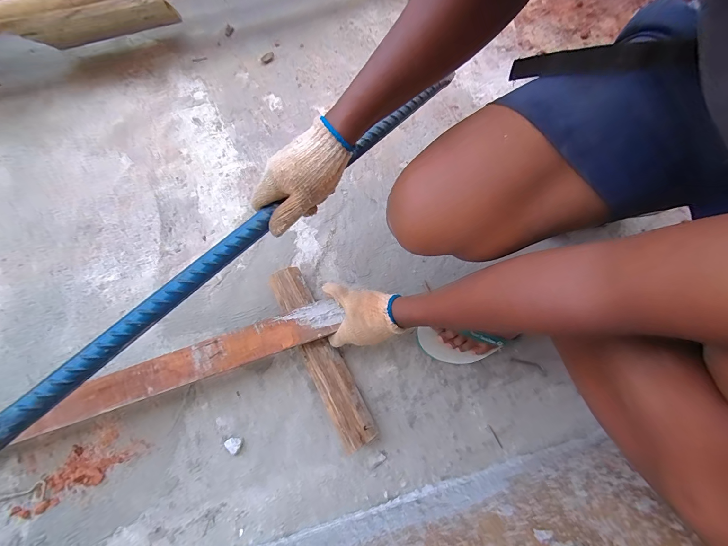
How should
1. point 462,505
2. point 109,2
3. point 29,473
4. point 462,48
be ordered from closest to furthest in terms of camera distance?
point 462,48, point 462,505, point 29,473, point 109,2

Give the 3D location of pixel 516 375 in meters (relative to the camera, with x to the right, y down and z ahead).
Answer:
(0.285, 0.192, 0.608)

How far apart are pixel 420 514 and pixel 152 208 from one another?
2.434ft

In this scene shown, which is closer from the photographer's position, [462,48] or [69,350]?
[462,48]

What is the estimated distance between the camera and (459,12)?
32.9 centimetres

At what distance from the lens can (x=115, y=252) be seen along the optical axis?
0.666 metres

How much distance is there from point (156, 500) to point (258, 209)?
54.1 cm

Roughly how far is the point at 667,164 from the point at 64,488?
3.241 ft

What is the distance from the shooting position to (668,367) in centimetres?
24.7

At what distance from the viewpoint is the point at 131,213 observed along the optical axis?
0.689 m

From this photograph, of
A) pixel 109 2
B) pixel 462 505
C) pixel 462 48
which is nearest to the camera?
pixel 462 48

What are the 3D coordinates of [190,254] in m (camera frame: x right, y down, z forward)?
(-0.351, -0.037, 0.661)

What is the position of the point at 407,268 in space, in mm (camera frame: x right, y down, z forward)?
(88, -9, 662)

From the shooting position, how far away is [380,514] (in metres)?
0.469

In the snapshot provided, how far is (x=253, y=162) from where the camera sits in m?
0.727

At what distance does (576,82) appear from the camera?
1.112 ft

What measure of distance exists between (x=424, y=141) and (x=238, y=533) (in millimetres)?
826

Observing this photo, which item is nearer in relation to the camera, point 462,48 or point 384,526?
point 462,48

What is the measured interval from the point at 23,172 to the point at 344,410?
2.824 feet

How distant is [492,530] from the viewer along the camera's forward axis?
0.362 meters

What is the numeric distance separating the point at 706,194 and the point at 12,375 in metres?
1.107

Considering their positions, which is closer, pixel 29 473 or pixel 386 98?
pixel 386 98

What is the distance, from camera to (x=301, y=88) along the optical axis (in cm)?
76.2
